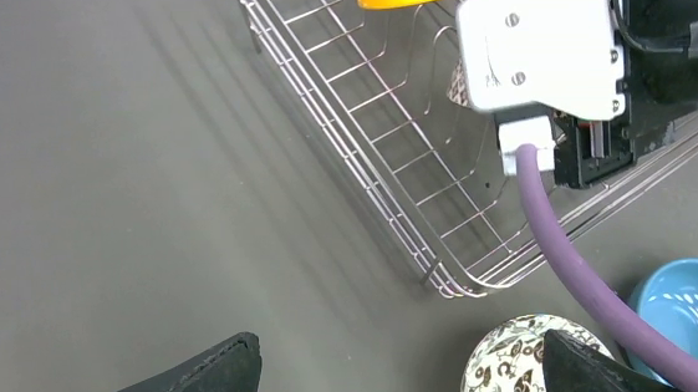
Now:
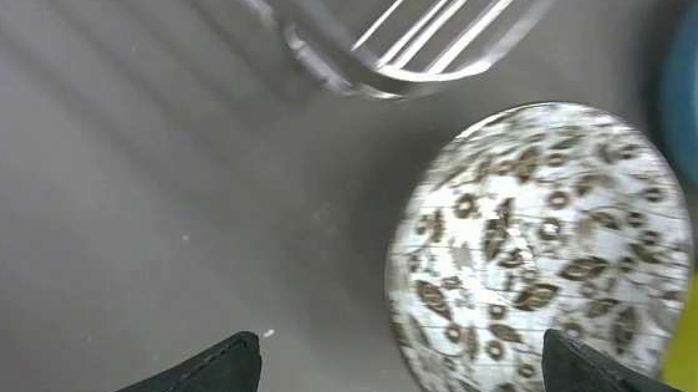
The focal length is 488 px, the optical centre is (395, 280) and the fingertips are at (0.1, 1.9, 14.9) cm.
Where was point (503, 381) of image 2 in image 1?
out of view
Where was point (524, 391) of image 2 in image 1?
out of view
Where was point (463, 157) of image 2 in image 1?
[505, 338]
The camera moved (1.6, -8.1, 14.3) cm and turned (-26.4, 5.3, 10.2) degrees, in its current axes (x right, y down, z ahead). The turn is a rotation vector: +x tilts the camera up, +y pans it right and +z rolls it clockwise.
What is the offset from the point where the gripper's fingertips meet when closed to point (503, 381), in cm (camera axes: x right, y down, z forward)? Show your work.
Same point in image 1: out of view, so can't triangulate
Estimated depth ≈ 19.4 cm
Right of the camera = (x − centre x) × depth ÷ focal length = (503 − 395) × 19.4 ÷ 488 = 4.3 cm
Down from the camera = (y − centre y) × depth ÷ focal length = (381 − 280) × 19.4 ÷ 488 = 4.0 cm
From the fingertips = (right, down, depth) − fingertips = (4.3, 4.0, 19.4) − (0.1, 1.9, 14.9) = (4.2, 2.1, 4.5) cm
Is that point where the fingertips would close? no
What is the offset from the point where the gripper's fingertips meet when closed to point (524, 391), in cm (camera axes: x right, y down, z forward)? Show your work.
Same point in image 1: out of view, so can't triangulate
Estimated depth ≈ 19.2 cm
Right of the camera = (x − centre x) × depth ÷ focal length = (524 − 395) × 19.2 ÷ 488 = 5.1 cm
Down from the camera = (y − centre y) × depth ÷ focal length = (391 − 280) × 19.2 ÷ 488 = 4.4 cm
From the fingertips = (right, down, depth) − fingertips = (5.1, 4.4, 19.2) − (0.1, 1.9, 14.9) = (5.0, 2.5, 4.3) cm
Is that point where the fingertips would close? no
